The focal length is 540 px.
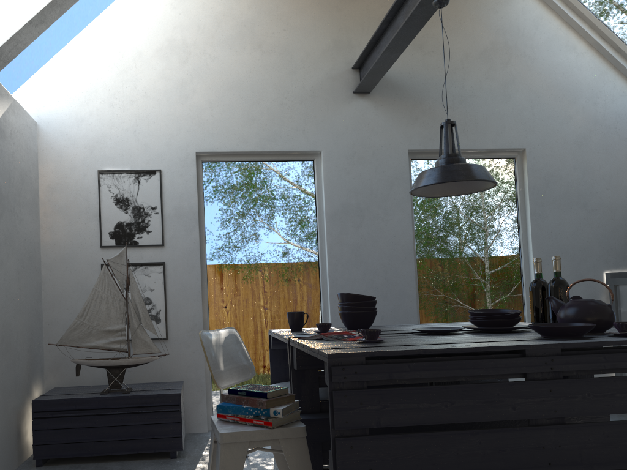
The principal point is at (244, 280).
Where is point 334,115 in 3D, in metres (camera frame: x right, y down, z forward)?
(0.69, -1.30, 4.20)

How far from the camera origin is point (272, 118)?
13.6 ft

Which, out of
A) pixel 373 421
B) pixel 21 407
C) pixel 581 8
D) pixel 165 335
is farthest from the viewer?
pixel 581 8

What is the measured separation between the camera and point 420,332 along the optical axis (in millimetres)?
2633

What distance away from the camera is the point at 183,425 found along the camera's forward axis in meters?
3.62

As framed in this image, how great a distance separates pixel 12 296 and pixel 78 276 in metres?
0.69

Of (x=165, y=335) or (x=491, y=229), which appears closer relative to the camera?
(x=165, y=335)

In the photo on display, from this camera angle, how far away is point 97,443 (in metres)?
3.33

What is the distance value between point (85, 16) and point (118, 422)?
10808mm

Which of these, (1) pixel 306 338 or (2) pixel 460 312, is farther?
(2) pixel 460 312

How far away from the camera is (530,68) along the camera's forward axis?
14.3 feet

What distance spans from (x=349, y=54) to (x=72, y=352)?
3.15 meters

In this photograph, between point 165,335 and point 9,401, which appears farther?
point 165,335

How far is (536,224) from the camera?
170 inches

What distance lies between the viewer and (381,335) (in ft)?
8.34

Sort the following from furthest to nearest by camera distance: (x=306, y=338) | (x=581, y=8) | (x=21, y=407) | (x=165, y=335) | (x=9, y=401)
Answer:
(x=581, y=8)
(x=165, y=335)
(x=21, y=407)
(x=9, y=401)
(x=306, y=338)

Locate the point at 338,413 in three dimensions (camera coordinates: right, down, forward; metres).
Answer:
(0.30, 0.43, 1.75)

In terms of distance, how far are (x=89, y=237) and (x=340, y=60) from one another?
2400 millimetres

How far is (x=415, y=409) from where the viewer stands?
1780 millimetres

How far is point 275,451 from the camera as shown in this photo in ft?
6.83

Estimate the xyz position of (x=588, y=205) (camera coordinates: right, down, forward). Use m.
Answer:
(2.78, -0.61, 4.35)

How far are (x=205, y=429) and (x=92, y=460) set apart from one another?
36.0 inches

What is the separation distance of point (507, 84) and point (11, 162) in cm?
382
